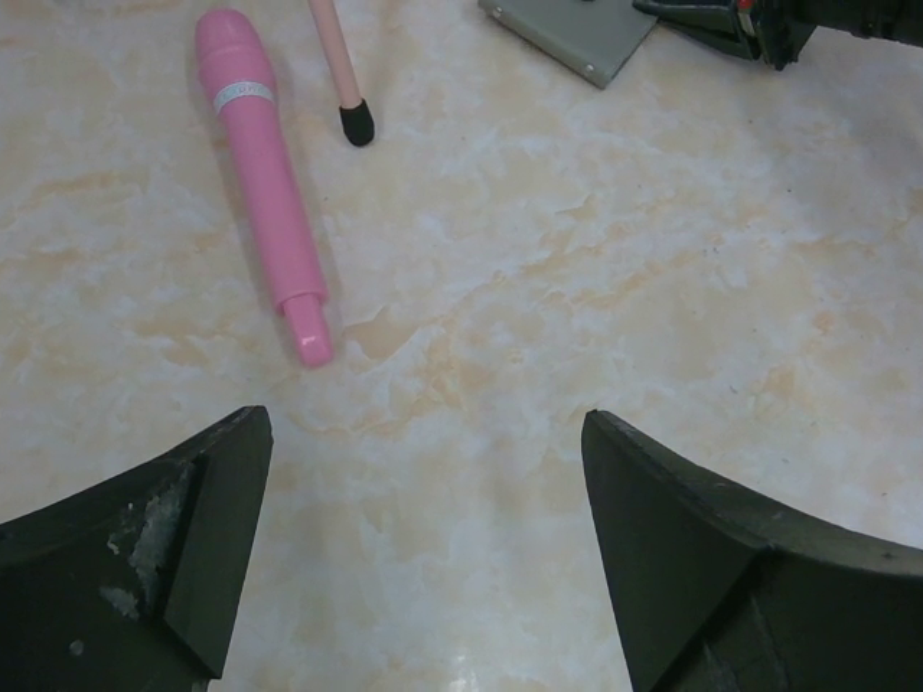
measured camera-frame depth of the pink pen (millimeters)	374
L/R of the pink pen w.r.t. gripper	left
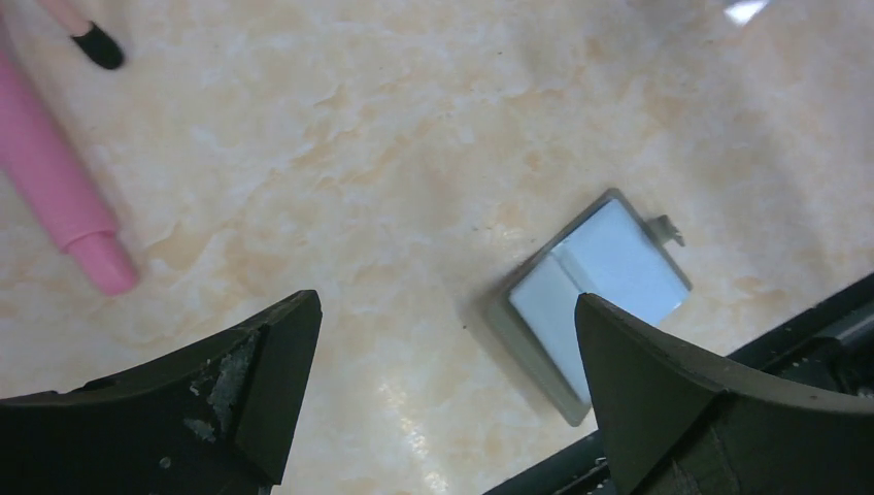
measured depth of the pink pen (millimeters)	259
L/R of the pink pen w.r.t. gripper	left
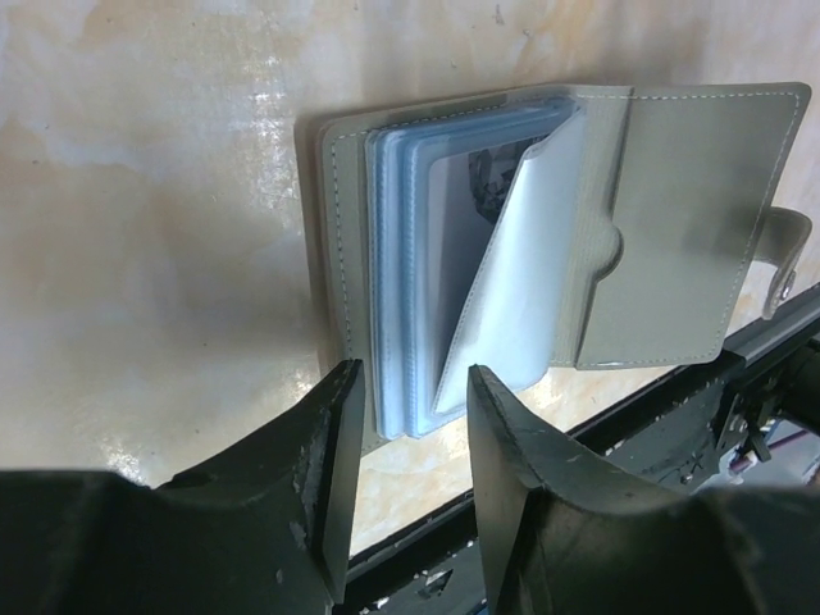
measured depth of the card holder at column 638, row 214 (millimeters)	179
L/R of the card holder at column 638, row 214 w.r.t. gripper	right
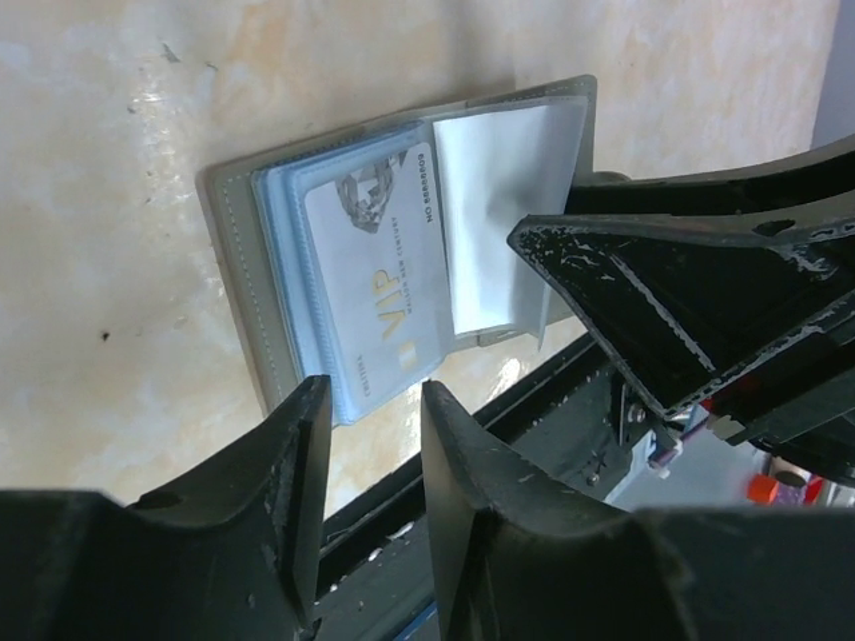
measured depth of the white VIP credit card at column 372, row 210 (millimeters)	192
